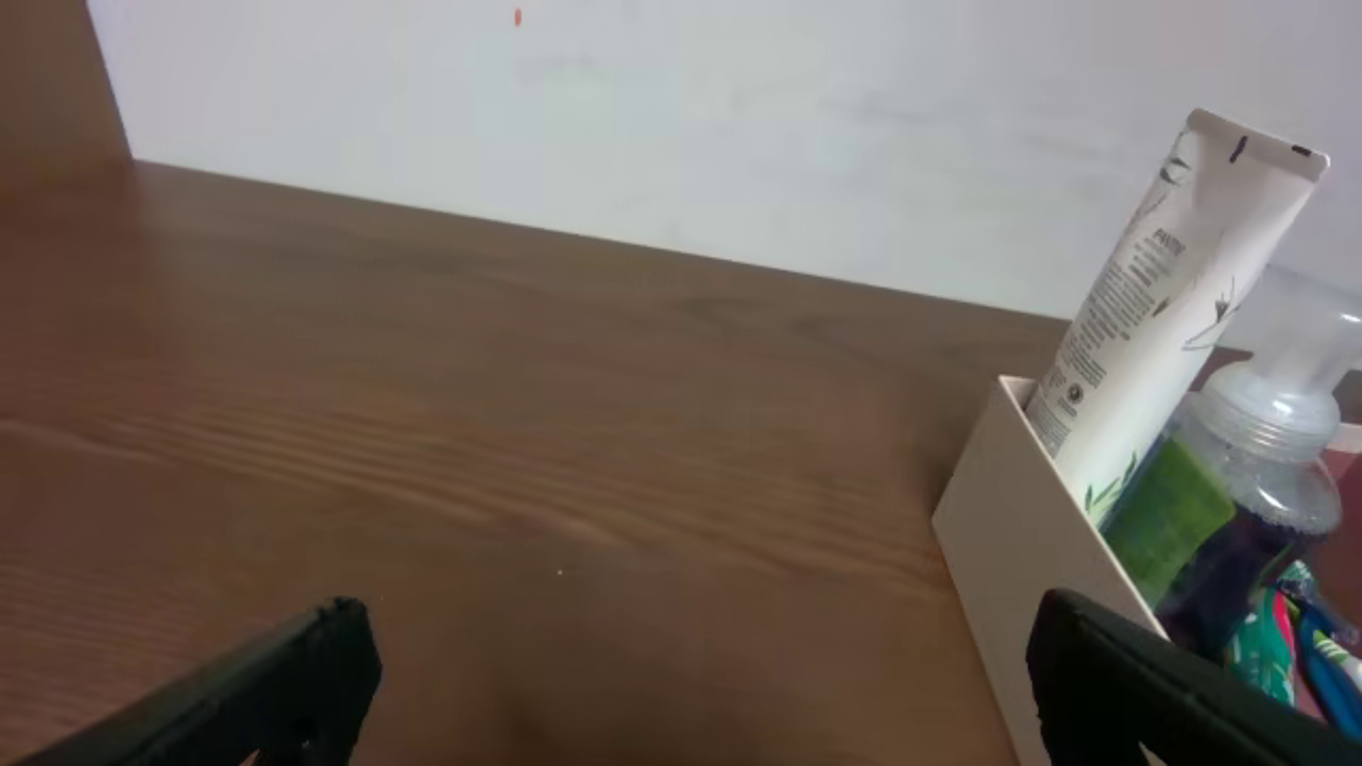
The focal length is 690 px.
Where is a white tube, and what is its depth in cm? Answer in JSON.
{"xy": [1237, 179], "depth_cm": 22.0}
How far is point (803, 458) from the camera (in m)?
0.39
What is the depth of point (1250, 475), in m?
0.25
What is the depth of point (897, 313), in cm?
56.8
